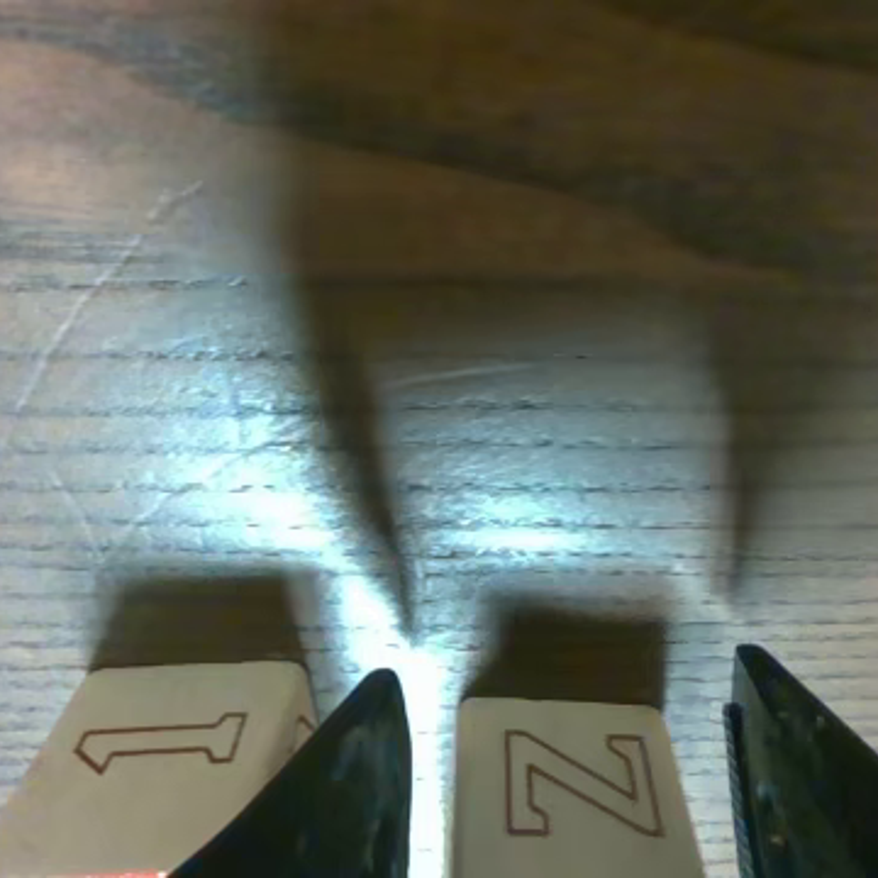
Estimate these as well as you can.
Prompt: With depth held fixed, what translation aligns the gripper with the block at pixel (571,808), in m? Roughly is fine. Reply in plain English.
Response: The alignment correction needed for the block at pixel (571,808) in the tool frame is 0.00 meters right and 0.01 meters down.

Prompt: Depth estimate for the block at pixel (571,808), please. (Unit: m) Roughly is fine. Reply in plain English.
Response: The block at pixel (571,808) lies at roughly 0.10 meters from the camera.

